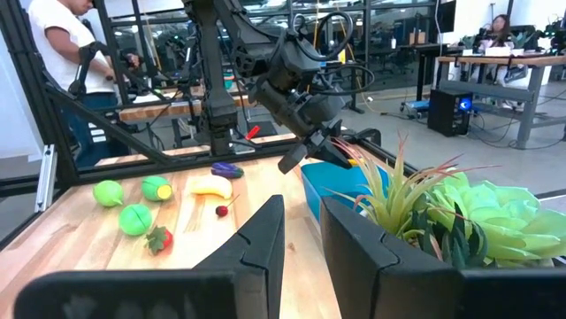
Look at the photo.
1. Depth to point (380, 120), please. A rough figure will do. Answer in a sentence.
Along the camera's viewing axis, point (380, 120) is 383 cm out.
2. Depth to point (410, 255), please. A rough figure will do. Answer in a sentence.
Along the camera's viewing axis, point (410, 255) is 6 cm out.
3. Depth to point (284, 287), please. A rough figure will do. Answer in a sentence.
Along the camera's viewing axis, point (284, 287) is 35 cm out.
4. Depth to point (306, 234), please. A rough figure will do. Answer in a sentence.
Along the camera's viewing axis, point (306, 234) is 44 cm out.
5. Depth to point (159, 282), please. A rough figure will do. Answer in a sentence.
Along the camera's viewing axis, point (159, 282) is 3 cm out.
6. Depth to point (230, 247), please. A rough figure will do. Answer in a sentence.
Along the camera's viewing axis, point (230, 247) is 7 cm out.
